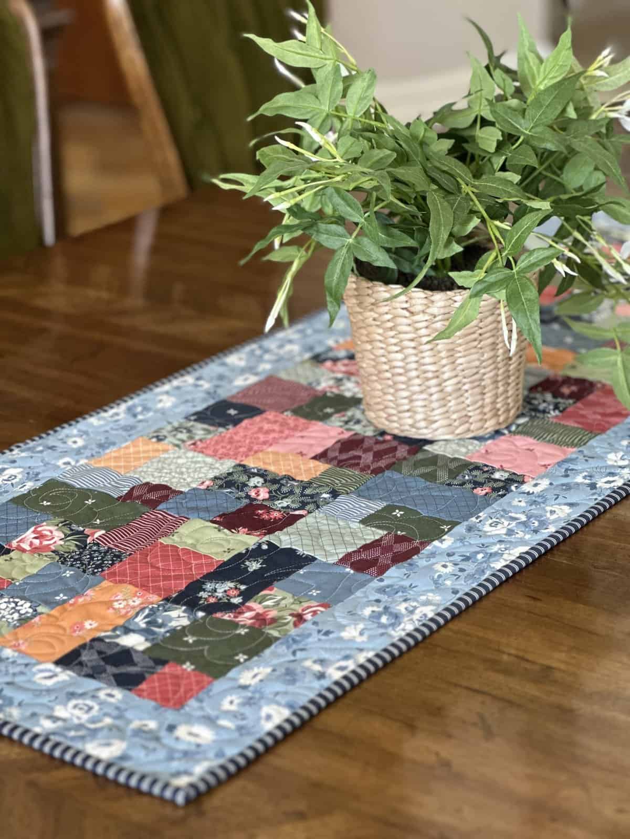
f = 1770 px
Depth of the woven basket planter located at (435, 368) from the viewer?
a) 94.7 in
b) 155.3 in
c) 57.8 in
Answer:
c
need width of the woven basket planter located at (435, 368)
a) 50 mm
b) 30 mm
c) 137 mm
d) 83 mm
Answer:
c
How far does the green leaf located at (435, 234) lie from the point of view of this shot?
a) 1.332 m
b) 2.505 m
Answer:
a
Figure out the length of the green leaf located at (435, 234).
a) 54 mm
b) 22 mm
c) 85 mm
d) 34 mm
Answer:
c
